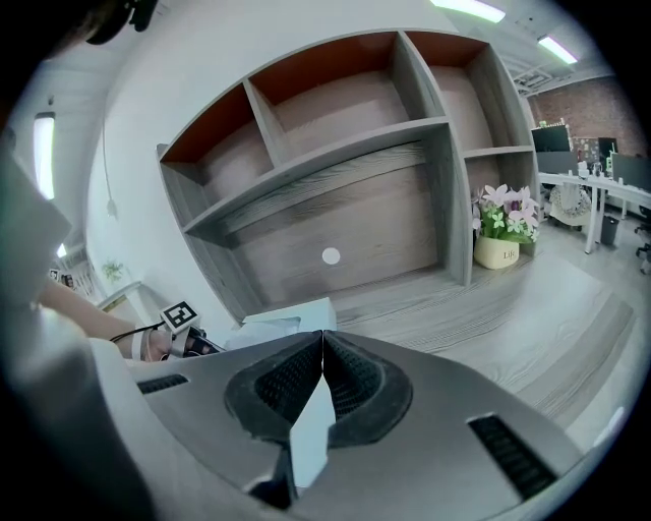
Please identify which of the spot at pixel (351, 270) and the spot at pixel (450, 152) is nearest the camera.
(a) the spot at pixel (450, 152)
(b) the spot at pixel (351, 270)
a
Checking: how far is the sheet at (271, 329) from my camera right now?
(a) 333 millimetres
(b) 525 millimetres
a
The spot at pixel (320, 323) vs the spot at pixel (299, 220): is the first one nearer the camera?
(a) Yes
(b) No
a
